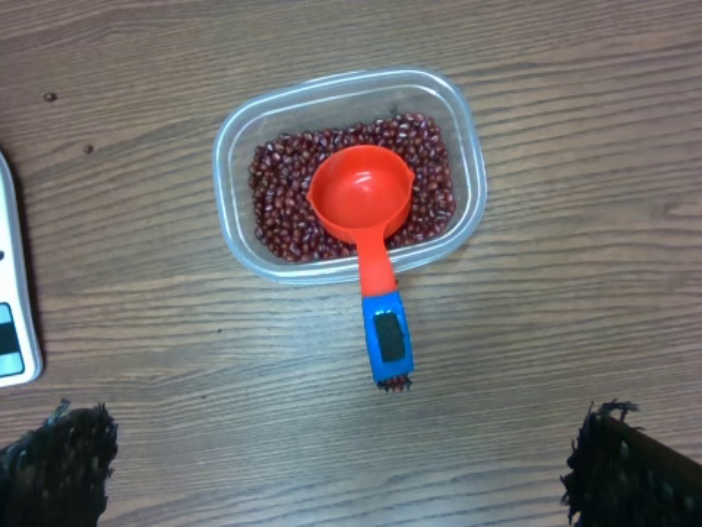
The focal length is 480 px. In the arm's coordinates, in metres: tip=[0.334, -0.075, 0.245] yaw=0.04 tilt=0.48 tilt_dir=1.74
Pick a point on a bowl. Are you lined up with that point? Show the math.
Bowl: pixel (334, 101)
Where the gripper would land: (370, 340)
Gap right in the image ≈ -0.022 m
Gap up in the image ≈ 0.142 m
Image right, in the arm's axes = (cos(yaw), sin(yaw)) = (cos(0.04), sin(0.04)) = (0.999, 0.040)
Image up, in the arm's axes = (-sin(yaw), cos(yaw)) = (-0.040, 0.999)
Move = gap right × image right + gap up × image up = -0.022 × (0.999, 0.040) + 0.142 × (-0.040, 0.999) = (-0.028, 0.141) m
New position = tip + move = (0.334, -0.075) + (-0.028, 0.141) = (0.306, 0.066) m
Length of the move = √((-0.028)² + 0.141²) = 0.144 m
Lined up (within 0.02 m)? 0.144 ≥ 0.02, so no
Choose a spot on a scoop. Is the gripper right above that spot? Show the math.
Scoop: pixel (363, 177)
Where the gripper would land: (370, 340)
Gap right in the image ≈ -0.006 m
Gap up in the image ≈ 0.101 m
Image right, in the arm's axes = (cos(yaw), sin(yaw)) = (cos(0.04), sin(0.04)) = (0.999, 0.040)
Image up, in the arm's axes = (-sin(yaw), cos(yaw)) = (-0.040, 0.999)
Move = gap right × image right + gap up × image up = -0.006 × (0.999, 0.040) + 0.101 × (-0.040, 0.999) = (-0.010, 0.101) m
New position = tip + move = (0.334, -0.075) + (-0.010, 0.101) = (0.324, 0.026) m
Length of the move = √((-0.010)² + 0.101²) = 0.101 m
Lined up (within 0.02 m)? 0.101 ≥ 0.02, so no
